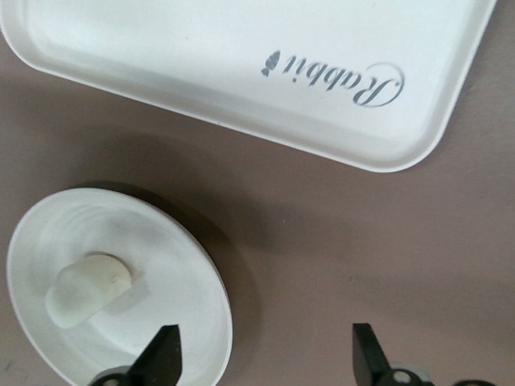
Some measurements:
To line the tray at [343, 70] up with the gripper, the robot's other arm would have to move it in this image to the left.
The position of the plate at [77, 223], relative to the tray at [343, 70] in the camera's left/right, up/down and forward/back directions, is 202 millimetres left, 97 millimetres down and 68 millimetres forward.
